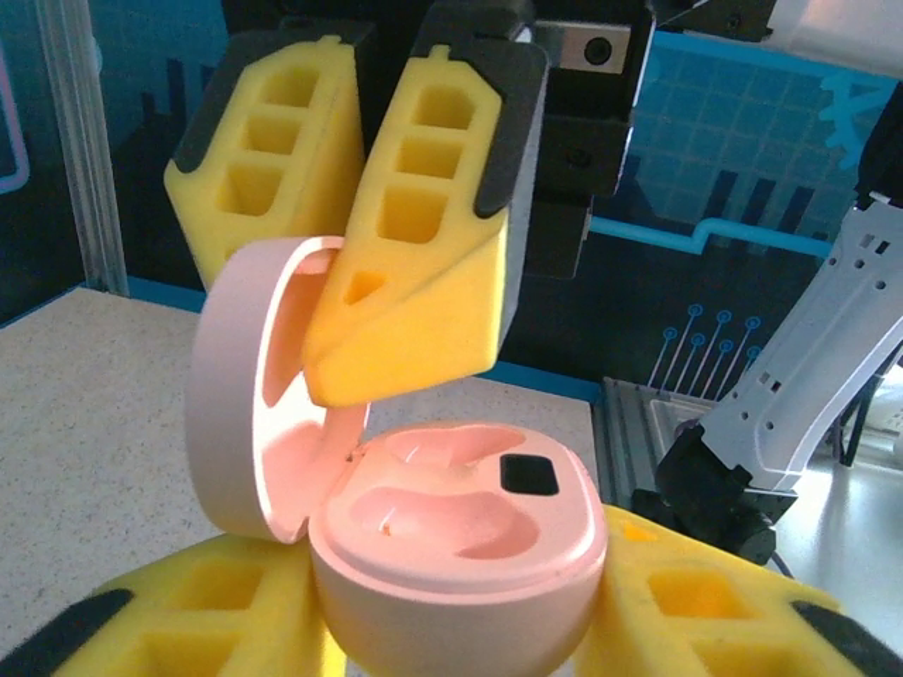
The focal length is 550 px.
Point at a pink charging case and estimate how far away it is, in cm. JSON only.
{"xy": [459, 535], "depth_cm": 7.5}
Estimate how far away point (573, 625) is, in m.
0.068
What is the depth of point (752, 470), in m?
0.372
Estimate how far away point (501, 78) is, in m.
0.095
